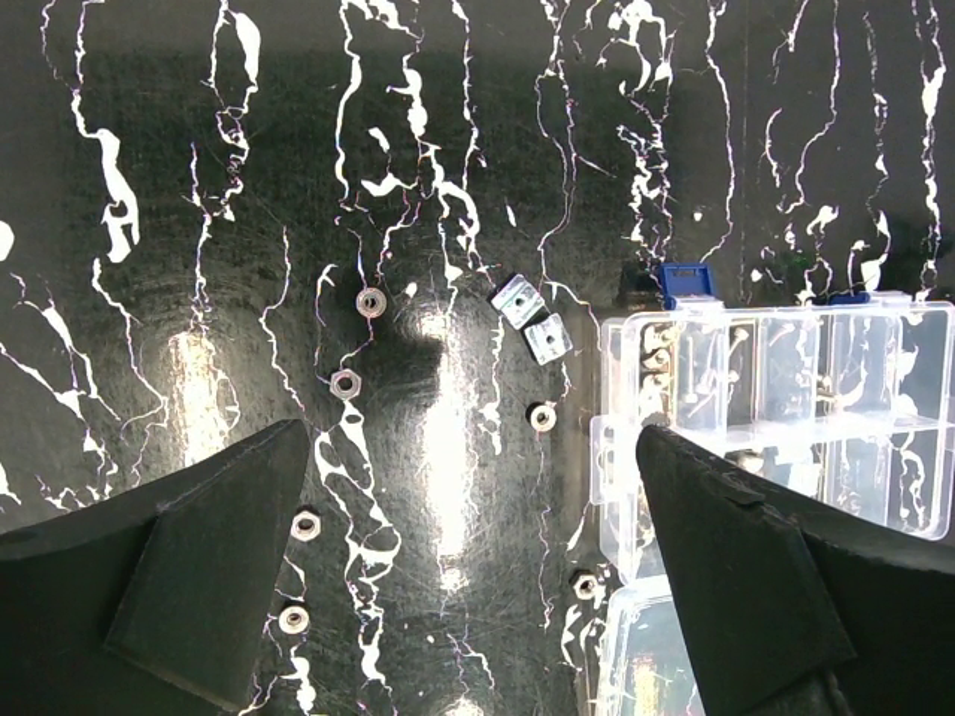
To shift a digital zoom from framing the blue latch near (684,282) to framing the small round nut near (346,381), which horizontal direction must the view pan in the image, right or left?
left

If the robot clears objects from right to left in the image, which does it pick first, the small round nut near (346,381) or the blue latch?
the blue latch

